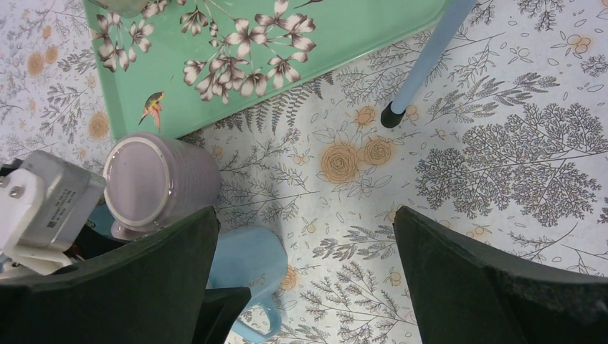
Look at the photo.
Q: Would pulling the green flowered tray near (203, 56) to the right bring it closer to the centre of the photo?
A: Yes
Q: If an object sitting exactly at the photo's centre swapped places with the green flowered tray near (203, 56), which way would that object move, left or right?
A: Left
